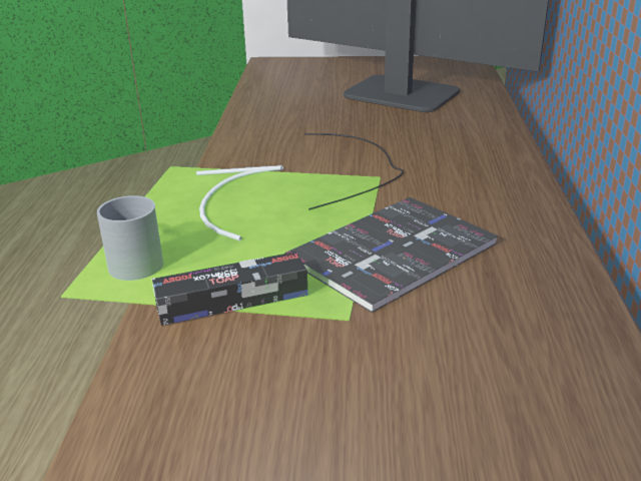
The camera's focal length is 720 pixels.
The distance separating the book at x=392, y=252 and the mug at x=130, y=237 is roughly 34cm.
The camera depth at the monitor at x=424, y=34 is 149cm.
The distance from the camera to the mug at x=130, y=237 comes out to 92cm.
